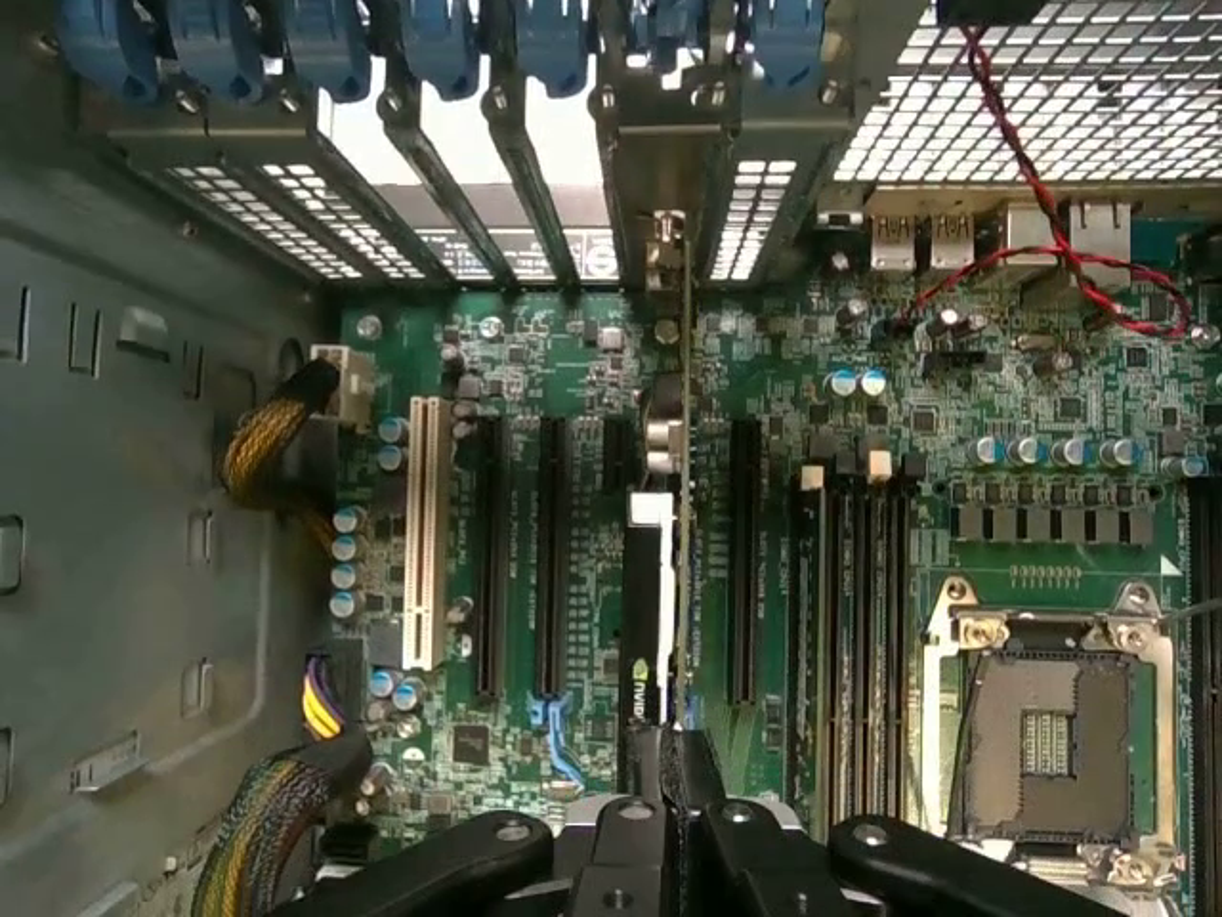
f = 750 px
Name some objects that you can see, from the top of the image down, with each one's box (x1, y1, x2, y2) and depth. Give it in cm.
1. blue plastic clip: [57, 0, 158, 105]; 13.1 cm
2. blue plastic clip: [284, 0, 372, 103]; 13.0 cm
3. blue plastic clip: [166, 0, 263, 103]; 13.0 cm
4. blue plastic clip: [401, 0, 479, 101]; 13.0 cm
5. blue plastic clip: [516, 0, 588, 97]; 12.8 cm
6. blue plastic clip: [752, 0, 825, 90]; 12.5 cm
7. green motherboard: [334, 279, 1222, 913]; 23.6 cm
8. black yellow cable bundle: [220, 359, 340, 546]; 18.6 cm
9. white PCI slot: [403, 397, 451, 671]; 23.9 cm
10. black memory slot: [472, 416, 510, 699]; 24.7 cm
11. black memory slot: [535, 418, 571, 699]; 24.6 cm
12. black memory slot: [726, 420, 762, 705]; 23.8 cm
13. black memory slot: [783, 476, 821, 804]; 24.0 cm
14. black memory slot: [848, 481, 878, 814]; 23.6 cm
15. black yellow cable bundle: [302, 657, 346, 739]; 21.0 cm
16. black yellow cable bundle: [191, 730, 372, 917]; 17.4 cm

